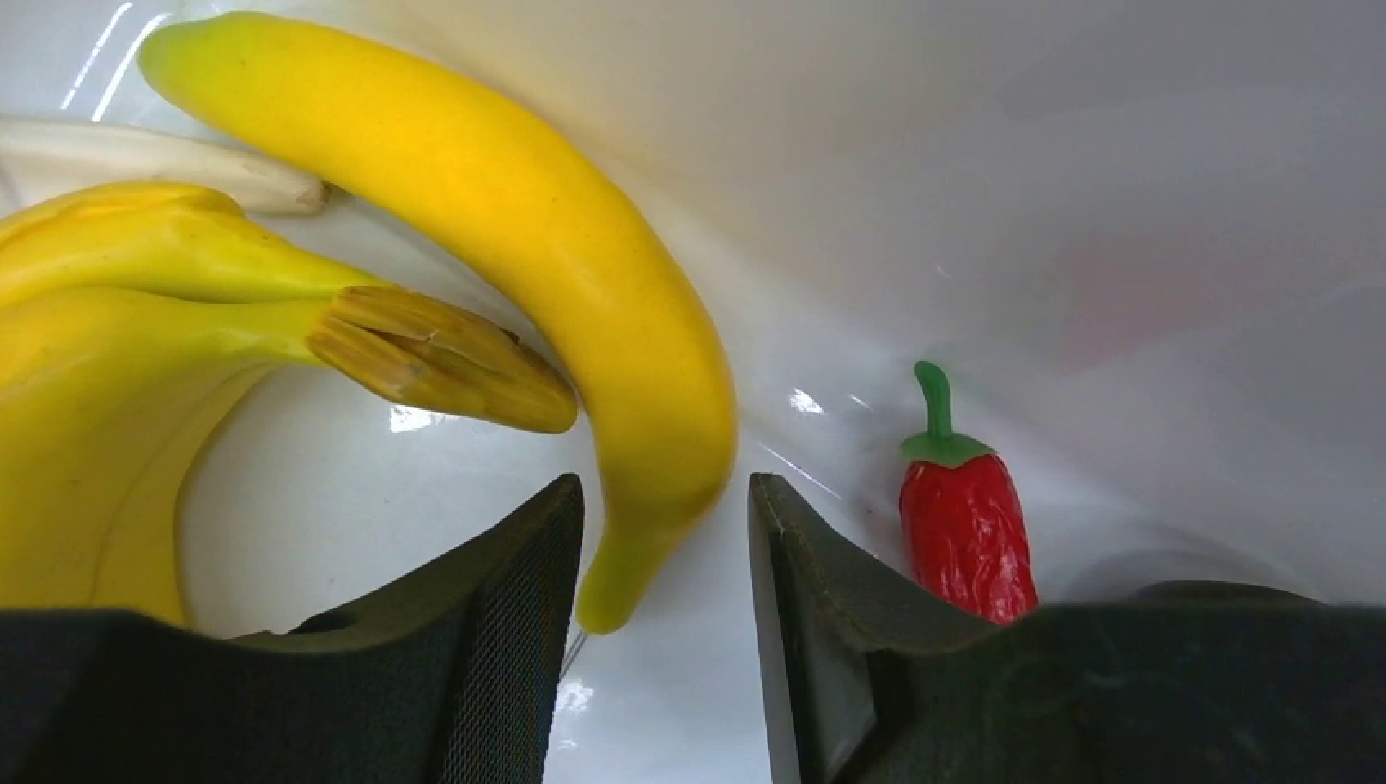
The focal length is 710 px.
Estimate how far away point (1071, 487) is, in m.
0.17
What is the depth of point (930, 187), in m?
0.17
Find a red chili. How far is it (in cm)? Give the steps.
Pixel: (960, 502)
Endpoints: (899, 506), (1013, 482)
Span in pixels = √((1013 - 899)² + (506 - 482)²) = 116 px
Real span ≈ 2.4 cm
Distance = focal length · real span / span in pixels = 710 · 2.4 / 116 = 14.7 cm
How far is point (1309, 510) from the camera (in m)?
0.18
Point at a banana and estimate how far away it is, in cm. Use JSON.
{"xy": [348, 106], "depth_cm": 13.1}
